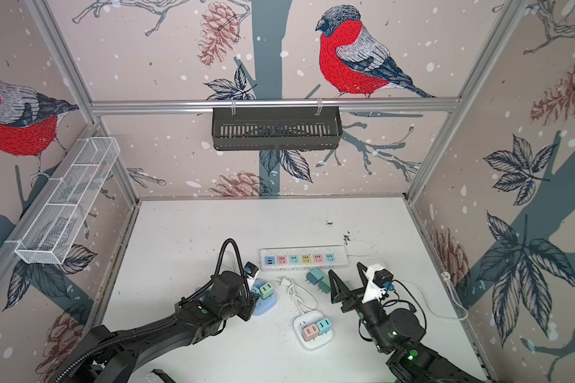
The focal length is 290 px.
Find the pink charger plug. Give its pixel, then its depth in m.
(310, 332), 0.799 m
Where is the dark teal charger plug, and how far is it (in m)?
(315, 276), 0.964 m
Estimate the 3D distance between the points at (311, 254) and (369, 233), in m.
0.27
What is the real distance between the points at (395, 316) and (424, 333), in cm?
6.0
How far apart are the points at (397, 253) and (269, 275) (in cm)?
47.6
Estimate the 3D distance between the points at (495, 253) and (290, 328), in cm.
61.3
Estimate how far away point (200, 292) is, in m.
0.69
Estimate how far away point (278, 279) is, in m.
0.98
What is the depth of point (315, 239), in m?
1.10
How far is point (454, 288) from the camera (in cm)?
101.1
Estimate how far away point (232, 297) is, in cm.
68.6
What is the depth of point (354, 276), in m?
0.99
